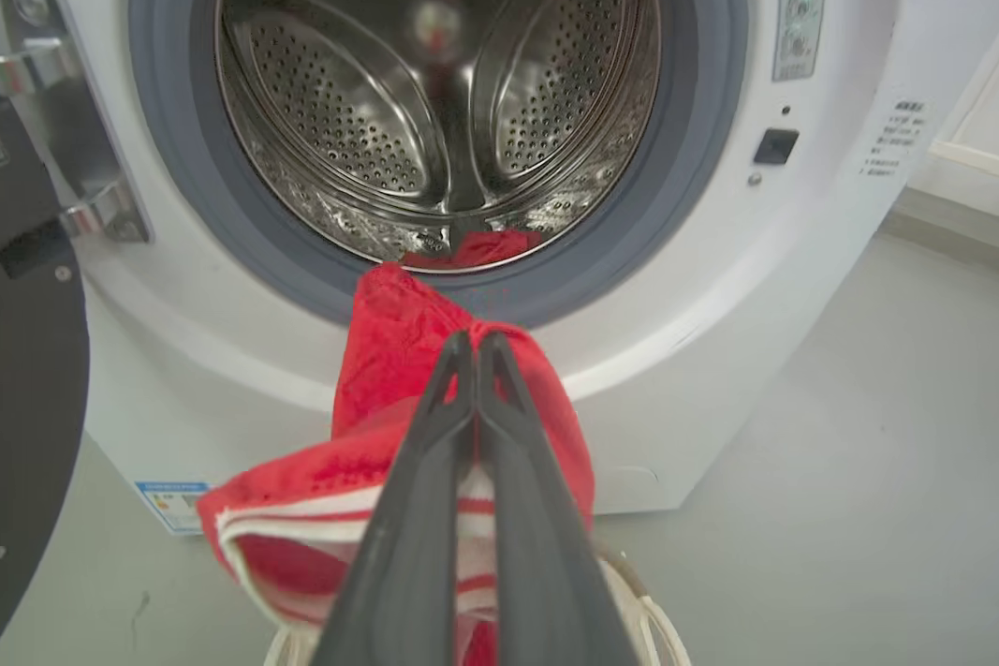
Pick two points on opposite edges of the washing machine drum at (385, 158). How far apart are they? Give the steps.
Real size ~ 33.6 cm
Endpoints: (164, 158), (716, 158)
Apparent size = 716 - 164 = 552 px
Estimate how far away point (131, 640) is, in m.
0.45
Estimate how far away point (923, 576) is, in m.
0.56
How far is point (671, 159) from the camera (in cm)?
30.0
